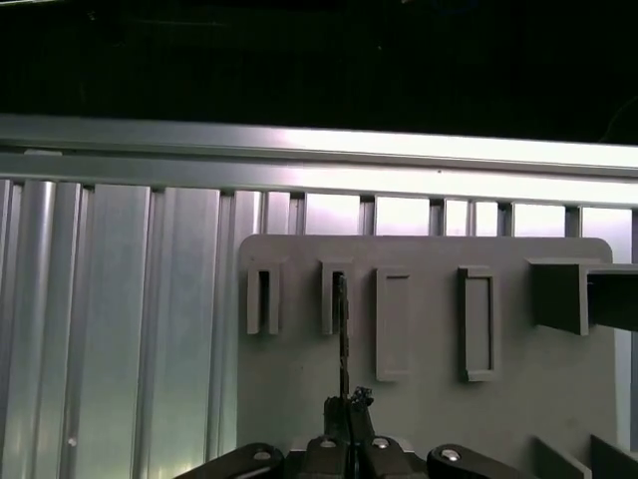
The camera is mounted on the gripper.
In this picture, how far from the camera is the slatted tabletop near <120, 329> (cm)? Round it. Just the number.
22
How far away does pixel <43, 278> sit from the point where this was shot (cm)? Round it. Just the number.
22
Estimate the real-world distance between pixel <137, 219> and the slatted tabletop near <120, 329>. I need it in cm. Round it. Just the number.
6
How far does the camera sit from pixel <400, 352> (cm)? Round it. Just the number.
21
Say the depth of pixel <137, 219>. I need it in cm. Round it. Just the number.
22
How far does pixel <198, 80> lie from the point of view of this shot (cm)? Round it. Just the number.
99
